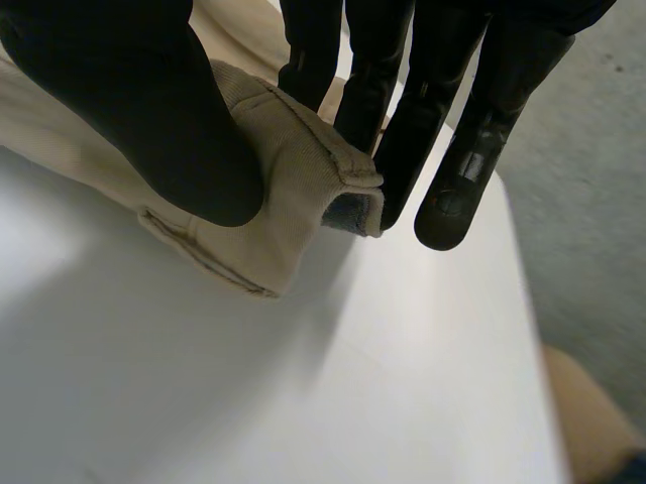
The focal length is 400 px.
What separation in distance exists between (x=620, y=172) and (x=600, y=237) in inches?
4.69

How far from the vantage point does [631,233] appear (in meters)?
0.66

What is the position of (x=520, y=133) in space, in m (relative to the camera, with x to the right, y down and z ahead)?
(0.321, -0.168, 0.631)

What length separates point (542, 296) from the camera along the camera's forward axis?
0.77 metres

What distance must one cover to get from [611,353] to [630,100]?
51.0 cm

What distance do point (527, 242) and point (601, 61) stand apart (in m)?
0.31

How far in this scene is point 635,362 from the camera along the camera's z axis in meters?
0.79

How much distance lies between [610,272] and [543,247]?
124 millimetres

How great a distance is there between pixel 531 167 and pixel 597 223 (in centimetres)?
15.2

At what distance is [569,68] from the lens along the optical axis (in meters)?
0.57

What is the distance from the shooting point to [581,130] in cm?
60.5

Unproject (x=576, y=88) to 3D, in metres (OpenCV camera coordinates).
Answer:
(0.378, -0.221, 0.578)

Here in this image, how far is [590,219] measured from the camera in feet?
2.20

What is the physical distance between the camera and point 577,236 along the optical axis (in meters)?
0.69

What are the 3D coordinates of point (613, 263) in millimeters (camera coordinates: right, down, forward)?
(521, 44, 698)

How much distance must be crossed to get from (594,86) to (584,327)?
46.9cm

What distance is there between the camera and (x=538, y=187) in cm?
66.7

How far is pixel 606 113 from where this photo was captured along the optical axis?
584 millimetres
